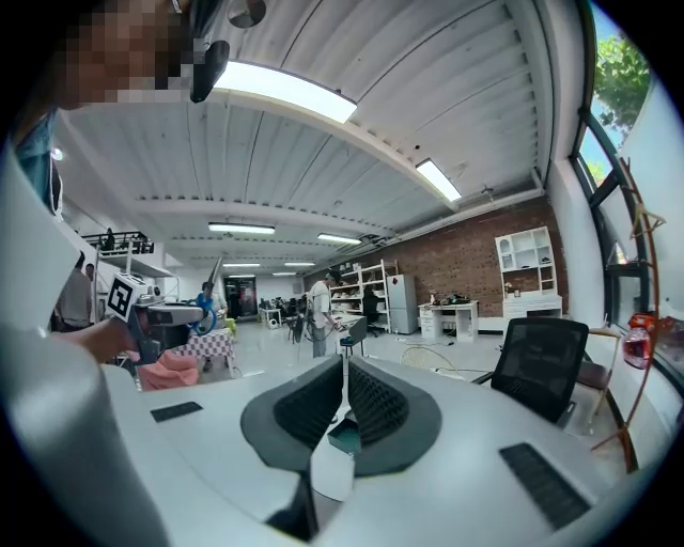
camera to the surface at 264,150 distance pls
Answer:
1721 mm
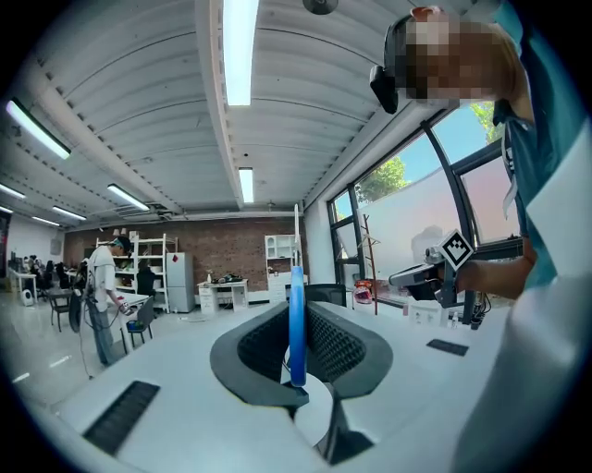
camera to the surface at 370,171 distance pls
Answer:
2462 mm
